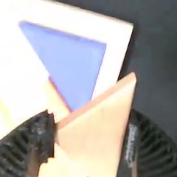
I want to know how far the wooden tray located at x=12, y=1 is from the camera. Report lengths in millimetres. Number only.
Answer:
172
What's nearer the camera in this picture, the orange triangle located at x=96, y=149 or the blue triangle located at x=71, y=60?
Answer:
orange triangle
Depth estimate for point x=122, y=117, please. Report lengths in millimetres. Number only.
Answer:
122
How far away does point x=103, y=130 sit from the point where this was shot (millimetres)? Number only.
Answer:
124
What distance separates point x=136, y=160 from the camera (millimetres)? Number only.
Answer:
105
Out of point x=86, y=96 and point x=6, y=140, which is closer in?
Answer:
point x=6, y=140
